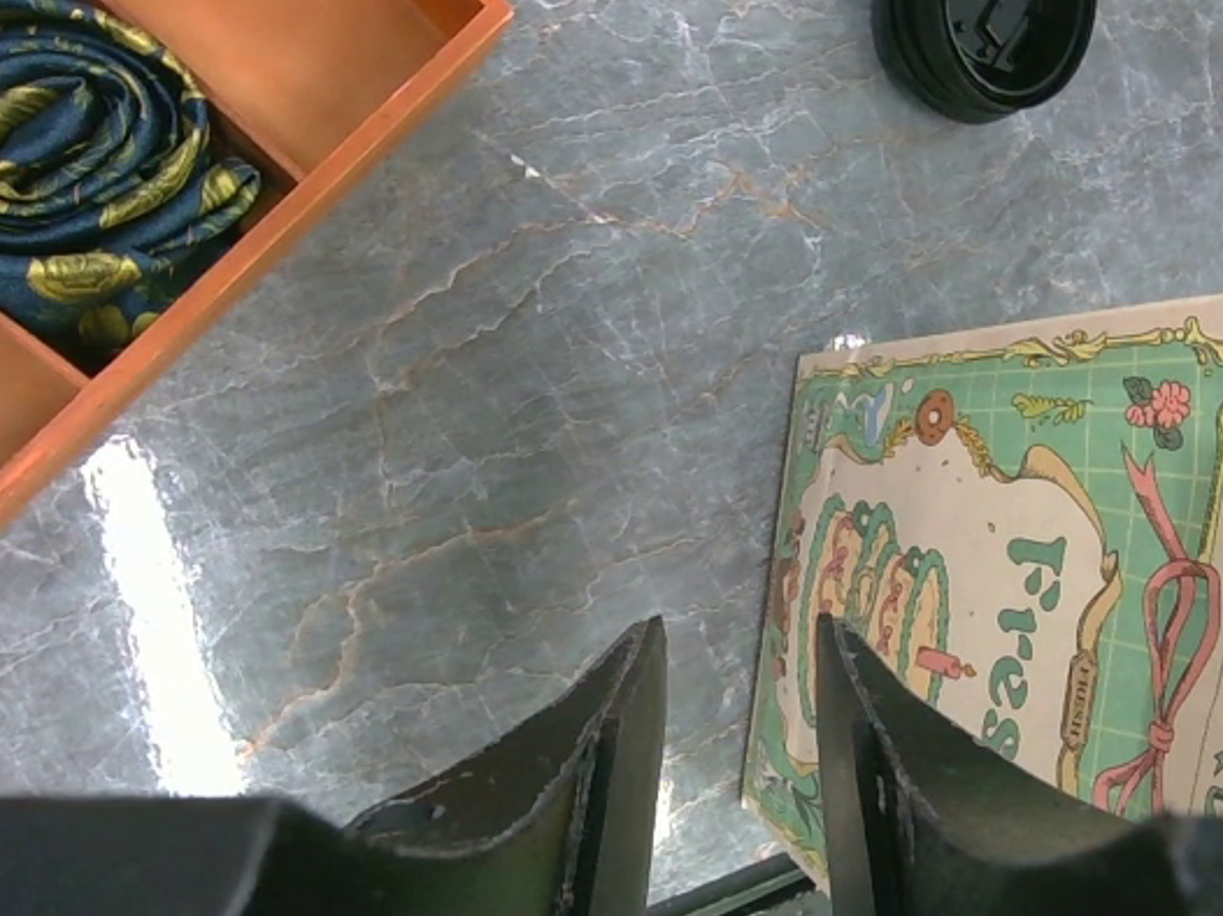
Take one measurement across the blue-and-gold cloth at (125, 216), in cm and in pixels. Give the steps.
True size ~ 8.8 cm
Opposite edges: (125, 24), (125, 345)
Size in pixels = 345 - 24 = 321 px
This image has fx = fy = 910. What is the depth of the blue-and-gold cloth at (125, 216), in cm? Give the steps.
Depth = focal length * true size / size in pixels = 910 * 8.8 / 321 = 24.9 cm
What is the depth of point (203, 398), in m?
0.31
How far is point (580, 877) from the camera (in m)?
0.08
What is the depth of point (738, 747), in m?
0.42
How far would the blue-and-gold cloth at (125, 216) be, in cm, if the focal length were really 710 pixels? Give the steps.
Depth = focal length * true size / size in pixels = 710 * 8.8 / 321 = 19.5 cm
